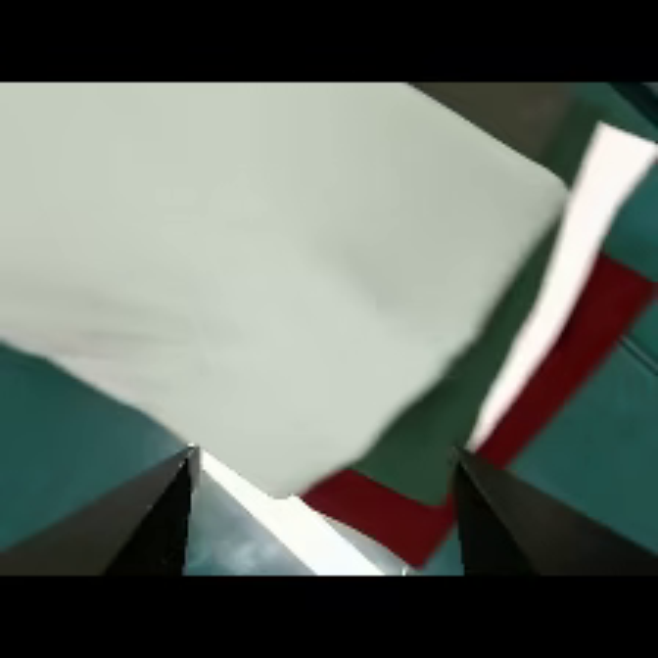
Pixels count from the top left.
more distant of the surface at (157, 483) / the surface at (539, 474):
surface at (539, 474)
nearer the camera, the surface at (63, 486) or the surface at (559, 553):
surface at (559, 553)
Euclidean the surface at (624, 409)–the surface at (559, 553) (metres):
0.296
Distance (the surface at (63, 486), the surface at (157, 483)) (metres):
0.315
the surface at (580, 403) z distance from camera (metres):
0.372
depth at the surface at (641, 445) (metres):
0.370
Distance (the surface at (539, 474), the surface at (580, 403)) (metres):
0.046
